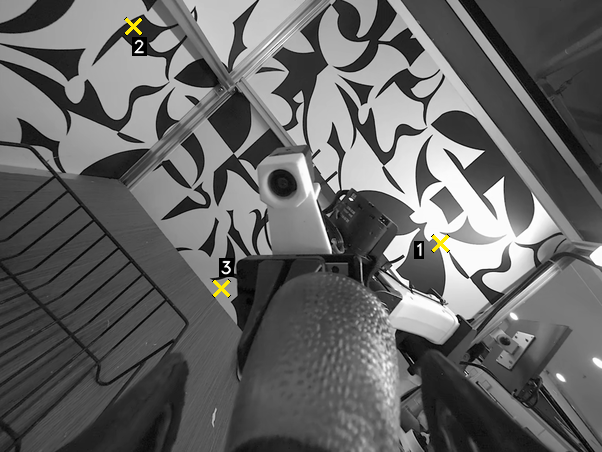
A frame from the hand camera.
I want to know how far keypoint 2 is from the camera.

46.3 centimetres

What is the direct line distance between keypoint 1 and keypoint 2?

90.7 centimetres

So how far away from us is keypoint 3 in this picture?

84.5 centimetres

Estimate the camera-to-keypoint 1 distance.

81.1 centimetres

